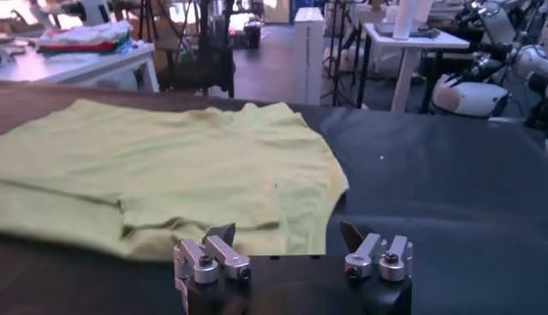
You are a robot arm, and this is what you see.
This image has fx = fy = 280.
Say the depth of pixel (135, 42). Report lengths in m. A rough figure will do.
Around 1.19 metres.
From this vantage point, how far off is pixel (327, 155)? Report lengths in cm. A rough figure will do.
Around 42 centimetres.
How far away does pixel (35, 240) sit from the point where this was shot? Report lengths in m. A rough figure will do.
Around 0.30 metres.
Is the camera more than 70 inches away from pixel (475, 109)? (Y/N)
Y.
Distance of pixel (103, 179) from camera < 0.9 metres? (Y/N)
Y.
